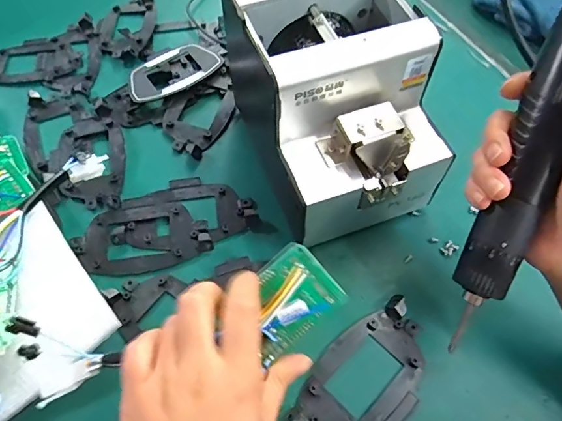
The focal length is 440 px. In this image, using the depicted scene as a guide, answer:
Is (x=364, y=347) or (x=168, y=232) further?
(x=168, y=232)

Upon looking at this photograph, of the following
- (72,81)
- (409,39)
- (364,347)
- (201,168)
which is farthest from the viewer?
(72,81)

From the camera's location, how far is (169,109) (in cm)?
45.8

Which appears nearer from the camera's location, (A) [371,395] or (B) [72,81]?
(A) [371,395]

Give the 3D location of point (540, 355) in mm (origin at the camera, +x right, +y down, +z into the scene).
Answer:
(199, 111, 338)

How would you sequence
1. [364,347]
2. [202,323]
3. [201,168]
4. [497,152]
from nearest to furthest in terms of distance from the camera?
[202,323] → [497,152] → [364,347] → [201,168]

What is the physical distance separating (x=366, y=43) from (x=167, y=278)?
23.9 centimetres

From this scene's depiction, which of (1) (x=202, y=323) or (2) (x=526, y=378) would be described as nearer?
(1) (x=202, y=323)

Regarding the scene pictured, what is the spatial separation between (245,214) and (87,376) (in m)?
0.179

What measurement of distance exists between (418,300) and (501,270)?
102 mm

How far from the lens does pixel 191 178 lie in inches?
16.52

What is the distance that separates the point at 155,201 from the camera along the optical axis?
1.317 feet

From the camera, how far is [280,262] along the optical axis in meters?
0.283

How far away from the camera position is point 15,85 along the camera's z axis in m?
0.480

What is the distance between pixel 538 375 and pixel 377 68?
10.14 inches

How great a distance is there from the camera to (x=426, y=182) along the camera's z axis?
36.3 centimetres

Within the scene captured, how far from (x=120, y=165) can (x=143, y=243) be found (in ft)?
0.285

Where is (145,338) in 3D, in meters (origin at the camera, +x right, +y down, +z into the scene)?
(-0.078, 0.074, 0.254)

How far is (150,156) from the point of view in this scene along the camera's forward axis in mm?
430

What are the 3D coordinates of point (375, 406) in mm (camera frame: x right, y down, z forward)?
(69, 142, 319)

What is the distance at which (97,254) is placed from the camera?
377 mm

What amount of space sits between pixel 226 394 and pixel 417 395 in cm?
16.5

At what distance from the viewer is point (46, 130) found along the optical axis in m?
0.449
